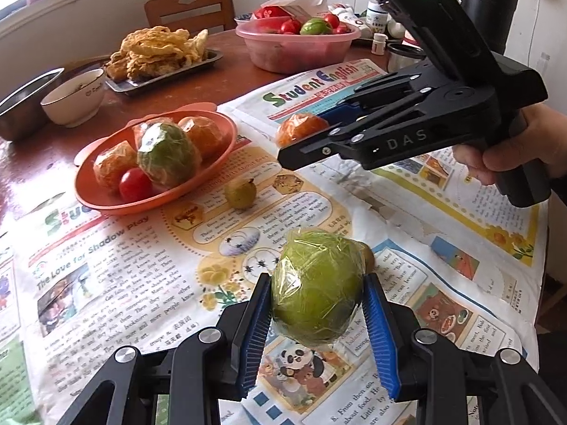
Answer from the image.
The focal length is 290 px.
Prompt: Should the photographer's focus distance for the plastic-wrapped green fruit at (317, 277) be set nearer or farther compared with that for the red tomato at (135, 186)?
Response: Nearer.

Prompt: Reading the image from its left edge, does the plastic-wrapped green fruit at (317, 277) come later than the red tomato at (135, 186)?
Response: Yes.

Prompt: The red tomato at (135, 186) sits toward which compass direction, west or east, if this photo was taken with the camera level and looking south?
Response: East.

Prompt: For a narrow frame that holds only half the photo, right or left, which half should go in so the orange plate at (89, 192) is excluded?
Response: Right.

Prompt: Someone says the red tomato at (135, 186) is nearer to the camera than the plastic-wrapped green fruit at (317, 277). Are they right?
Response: No.

